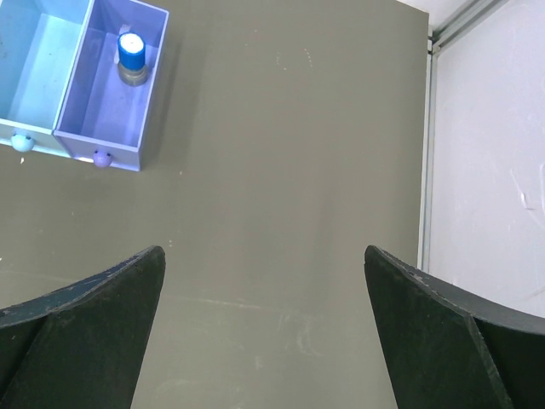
With 6 in more along my pointing direction, would I still be short of the purple bin seen at (85, 129)?
=> yes
Checking alignment with the blue-capped bottle seen at (130, 55): does the arm go left or right?
=> left
Which way should I jog the tool to line it up with the purple bin seen at (85, 129), left or right?
=> Left, that's it.
